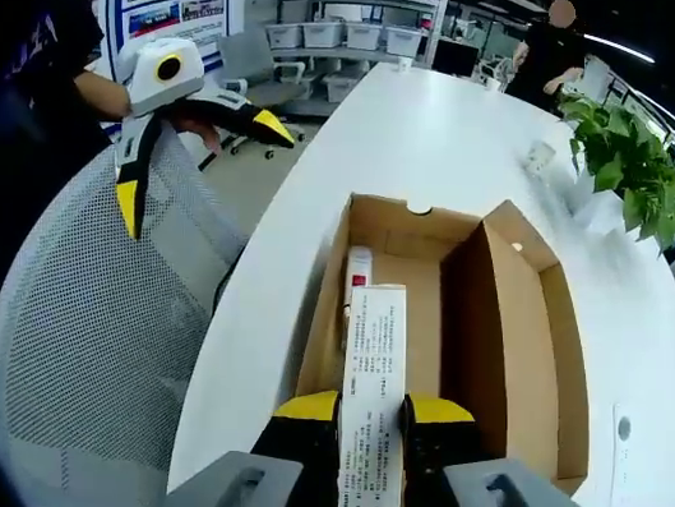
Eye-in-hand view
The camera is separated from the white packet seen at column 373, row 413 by 9.6 cm.
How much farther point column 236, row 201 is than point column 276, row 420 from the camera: 150.5 cm.
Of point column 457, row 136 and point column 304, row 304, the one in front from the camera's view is point column 304, row 304.
